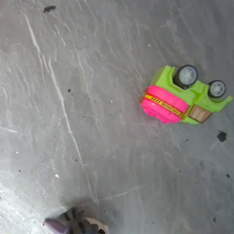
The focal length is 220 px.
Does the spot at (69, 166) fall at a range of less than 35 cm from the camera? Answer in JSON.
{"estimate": true}
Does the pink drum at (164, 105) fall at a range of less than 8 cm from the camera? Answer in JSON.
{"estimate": false}
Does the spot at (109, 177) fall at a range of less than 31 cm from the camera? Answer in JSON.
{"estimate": true}
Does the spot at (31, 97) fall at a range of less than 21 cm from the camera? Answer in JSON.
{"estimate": true}
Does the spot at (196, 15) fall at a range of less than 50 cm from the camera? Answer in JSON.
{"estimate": true}
